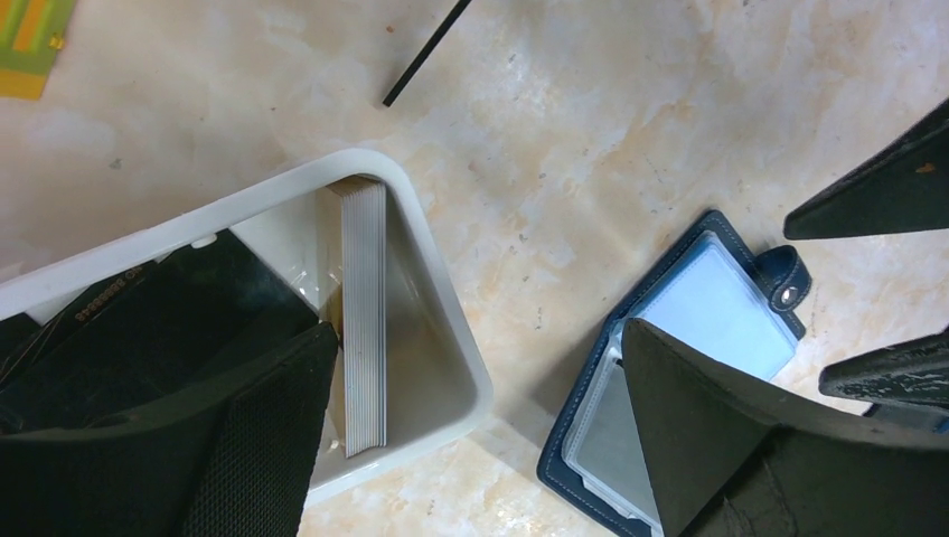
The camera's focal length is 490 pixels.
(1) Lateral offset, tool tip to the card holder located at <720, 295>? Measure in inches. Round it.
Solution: Right by 5 in.
